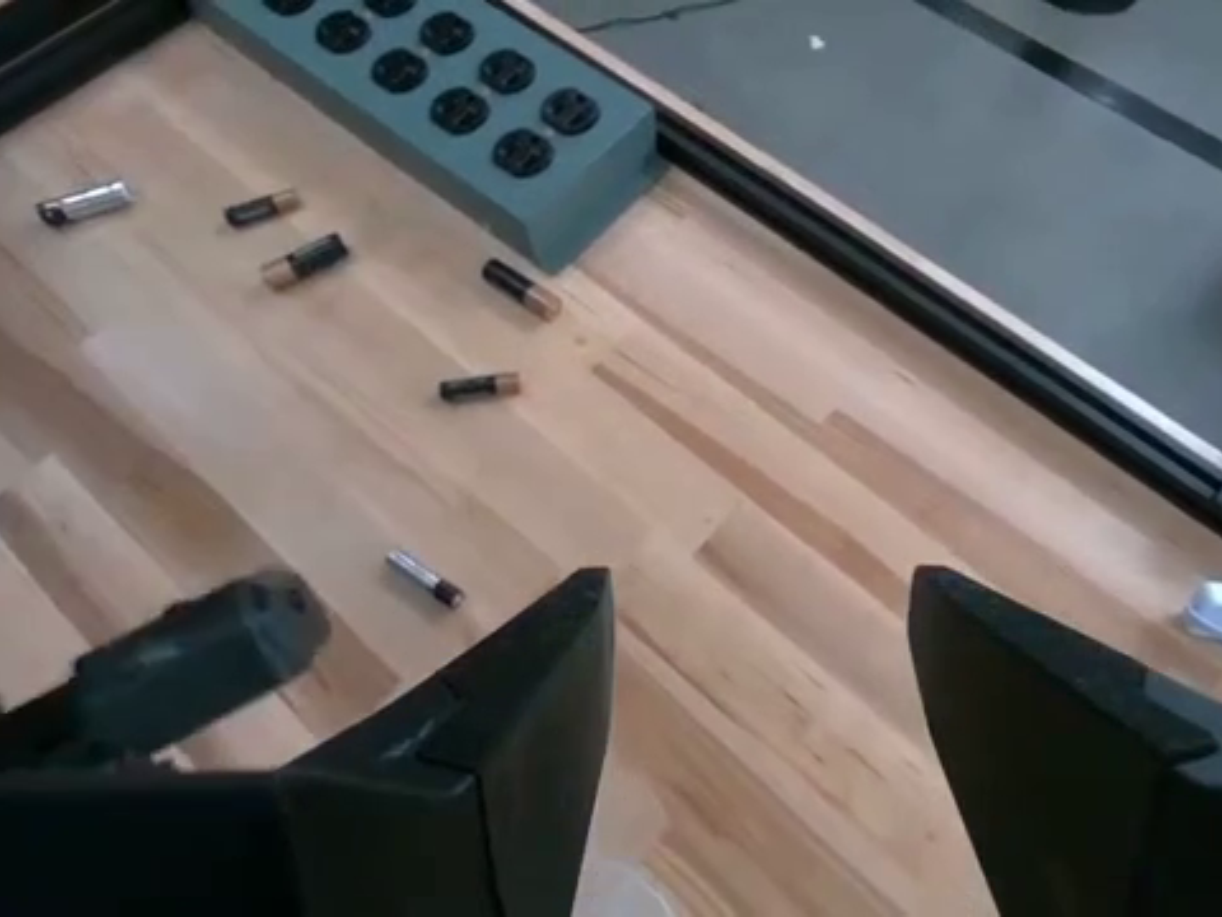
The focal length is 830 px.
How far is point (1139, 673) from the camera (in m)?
0.074
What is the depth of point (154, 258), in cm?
48.7
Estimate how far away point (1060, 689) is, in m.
0.071
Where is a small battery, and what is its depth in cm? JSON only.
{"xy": [105, 199], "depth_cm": 49.8}
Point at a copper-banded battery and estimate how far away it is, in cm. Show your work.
Pixel: (319, 253)
Endpoints: (265, 282), (342, 243)
Span in pixels = sqrt((342 - 265)^2 + (282 - 243)^2) = 86 px
Physical span ≈ 4.9 cm
Depth = focal length * physical span / span in pixels = 830 * 4.9 / 86 = 47.3 cm
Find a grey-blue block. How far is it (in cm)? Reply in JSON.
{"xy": [546, 192], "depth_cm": 45.5}
